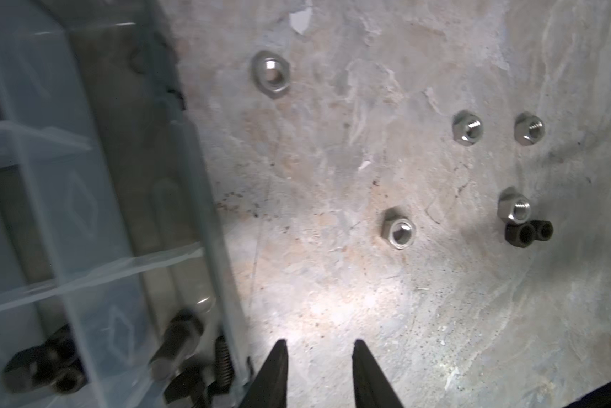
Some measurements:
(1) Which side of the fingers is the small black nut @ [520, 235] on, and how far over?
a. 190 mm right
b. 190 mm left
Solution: a. 190 mm right
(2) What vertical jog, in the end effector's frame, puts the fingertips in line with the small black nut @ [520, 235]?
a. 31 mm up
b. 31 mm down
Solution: b. 31 mm down
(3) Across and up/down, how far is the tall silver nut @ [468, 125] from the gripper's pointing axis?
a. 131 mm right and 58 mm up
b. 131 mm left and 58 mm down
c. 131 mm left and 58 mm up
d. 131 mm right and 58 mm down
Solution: a. 131 mm right and 58 mm up
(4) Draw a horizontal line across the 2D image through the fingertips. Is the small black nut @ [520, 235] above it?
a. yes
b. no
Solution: a. yes
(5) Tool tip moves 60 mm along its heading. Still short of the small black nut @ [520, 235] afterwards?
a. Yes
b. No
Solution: a. Yes
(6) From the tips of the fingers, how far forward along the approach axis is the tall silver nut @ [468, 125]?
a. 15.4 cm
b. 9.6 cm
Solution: a. 15.4 cm
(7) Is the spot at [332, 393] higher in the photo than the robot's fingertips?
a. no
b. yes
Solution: a. no
